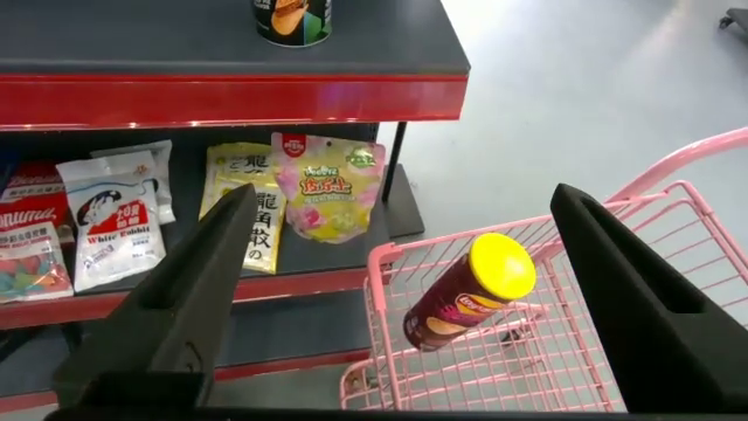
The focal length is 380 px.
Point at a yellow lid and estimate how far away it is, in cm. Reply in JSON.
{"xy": [503, 264], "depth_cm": 36.8}
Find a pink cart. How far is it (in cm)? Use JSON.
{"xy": [526, 364], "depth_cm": 110.8}
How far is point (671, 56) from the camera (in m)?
2.268
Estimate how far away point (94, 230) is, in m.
0.610
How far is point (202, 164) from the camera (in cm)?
74.7
